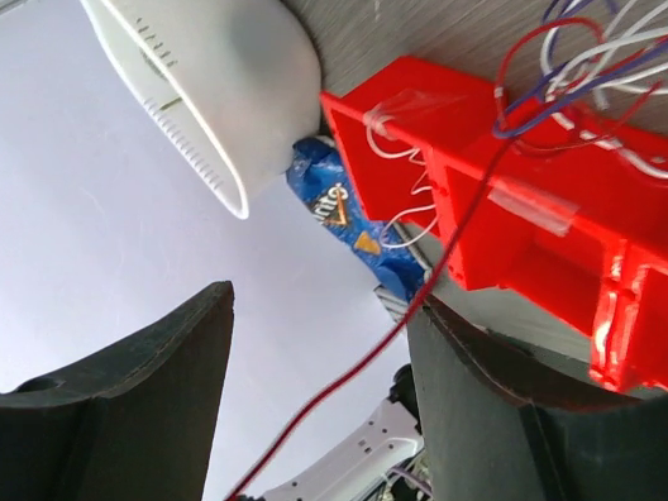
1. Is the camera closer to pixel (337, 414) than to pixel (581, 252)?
no
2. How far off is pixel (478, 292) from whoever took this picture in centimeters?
57.1
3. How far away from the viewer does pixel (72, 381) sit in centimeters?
7.5
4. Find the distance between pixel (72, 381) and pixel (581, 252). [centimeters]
37.1
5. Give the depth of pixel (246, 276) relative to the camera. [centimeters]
85.8
